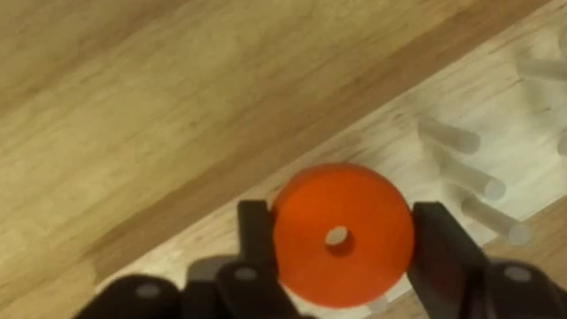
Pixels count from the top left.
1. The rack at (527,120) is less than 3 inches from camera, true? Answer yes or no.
No
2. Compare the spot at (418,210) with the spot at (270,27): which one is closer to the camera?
The spot at (418,210)
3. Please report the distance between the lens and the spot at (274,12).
7.6 inches
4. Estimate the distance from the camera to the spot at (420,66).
8.0 inches
